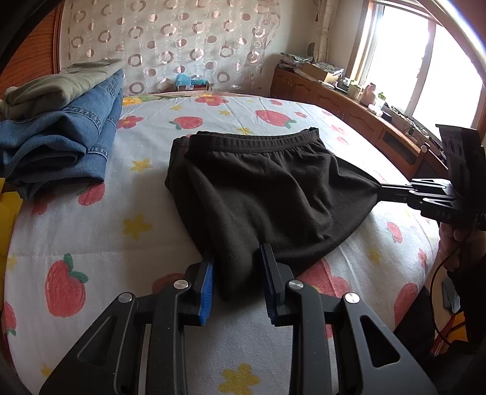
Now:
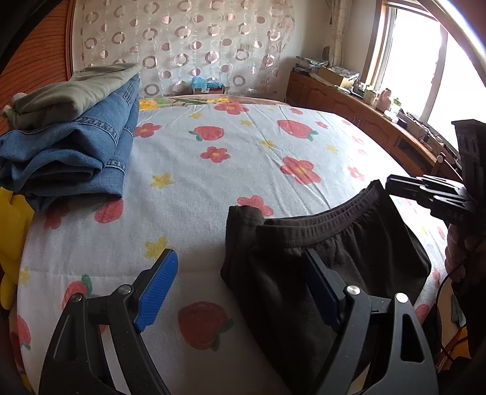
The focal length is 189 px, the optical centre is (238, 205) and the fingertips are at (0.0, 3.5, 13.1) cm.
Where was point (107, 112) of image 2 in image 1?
[91, 102]
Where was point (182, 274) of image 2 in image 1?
[157, 247]
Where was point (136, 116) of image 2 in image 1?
[120, 109]
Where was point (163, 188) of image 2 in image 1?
[142, 171]
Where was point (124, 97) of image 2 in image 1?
[108, 89]
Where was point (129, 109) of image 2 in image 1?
[112, 100]
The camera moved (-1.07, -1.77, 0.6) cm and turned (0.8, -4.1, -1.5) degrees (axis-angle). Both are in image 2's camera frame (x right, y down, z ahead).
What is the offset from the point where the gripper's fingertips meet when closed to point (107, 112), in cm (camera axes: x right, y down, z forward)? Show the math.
Same point in image 1: (91, 102)
Lens distortion: too large to triangulate
Estimated depth ≈ 13.4 cm
Right of the camera ≈ -12.8 cm
Down from the camera ≈ -9.0 cm
Offset = (right, down, depth) − fingertips = (-12.8, -9.0, 13.4) − (0.0, 3.5, 13.1) = (-12.8, -12.5, 0.3) cm
Between the fingers? no
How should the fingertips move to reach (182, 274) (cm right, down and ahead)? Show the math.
Same point in image 1: (157, 247)
Lens distortion: too large to triangulate
Estimated depth ≈ 12.2 cm
Right of the camera ≈ -3.9 cm
Down from the camera ≈ 4.8 cm
Offset = (right, down, depth) − fingertips = (-3.9, 4.8, 12.2) − (0.0, 3.5, 13.1) = (-3.9, 1.3, -0.9) cm
Between the fingers? maybe
